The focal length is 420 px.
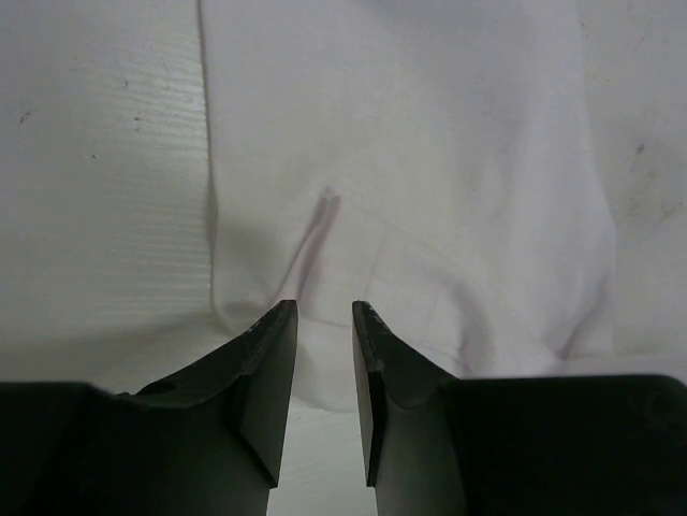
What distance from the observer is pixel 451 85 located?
0.20 metres

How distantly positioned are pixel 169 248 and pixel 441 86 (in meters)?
0.14

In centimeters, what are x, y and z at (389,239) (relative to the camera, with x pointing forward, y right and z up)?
(19.7, 2.5, 1.2)

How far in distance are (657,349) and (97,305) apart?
466mm

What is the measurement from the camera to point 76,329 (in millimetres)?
135

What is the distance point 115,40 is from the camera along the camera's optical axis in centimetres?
12.8

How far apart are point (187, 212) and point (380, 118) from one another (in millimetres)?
93

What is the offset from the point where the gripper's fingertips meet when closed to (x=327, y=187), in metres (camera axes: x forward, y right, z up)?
(0.026, 0.002, 0.049)

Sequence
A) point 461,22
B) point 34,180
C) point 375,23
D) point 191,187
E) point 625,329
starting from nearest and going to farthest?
point 34,180 < point 191,187 < point 375,23 < point 461,22 < point 625,329

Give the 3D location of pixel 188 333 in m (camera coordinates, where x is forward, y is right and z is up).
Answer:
(0.155, -0.055, -0.026)

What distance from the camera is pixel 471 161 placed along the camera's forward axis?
0.22 metres

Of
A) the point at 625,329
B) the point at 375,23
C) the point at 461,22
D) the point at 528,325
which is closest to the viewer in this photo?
the point at 375,23

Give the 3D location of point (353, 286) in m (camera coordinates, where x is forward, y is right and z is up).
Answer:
(0.191, 0.008, -0.010)

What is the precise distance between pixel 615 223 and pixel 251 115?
0.29 m

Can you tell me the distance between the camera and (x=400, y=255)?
203mm

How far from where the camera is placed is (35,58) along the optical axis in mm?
119

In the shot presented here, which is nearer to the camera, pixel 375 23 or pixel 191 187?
pixel 191 187

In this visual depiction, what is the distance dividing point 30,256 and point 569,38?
0.954ft

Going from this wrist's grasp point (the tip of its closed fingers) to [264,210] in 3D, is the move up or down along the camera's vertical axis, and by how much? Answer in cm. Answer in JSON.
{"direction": "up", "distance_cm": 3.7}

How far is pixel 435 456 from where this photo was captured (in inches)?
1.57

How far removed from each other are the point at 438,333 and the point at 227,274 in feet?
0.40

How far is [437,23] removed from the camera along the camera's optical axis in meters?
0.19

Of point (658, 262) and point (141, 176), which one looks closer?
point (141, 176)

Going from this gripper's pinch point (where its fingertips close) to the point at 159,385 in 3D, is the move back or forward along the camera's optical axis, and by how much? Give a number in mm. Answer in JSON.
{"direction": "back", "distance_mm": 74}

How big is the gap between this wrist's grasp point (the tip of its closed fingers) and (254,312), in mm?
33

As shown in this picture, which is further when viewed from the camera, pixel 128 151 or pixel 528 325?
pixel 528 325

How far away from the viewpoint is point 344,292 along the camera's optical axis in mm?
189
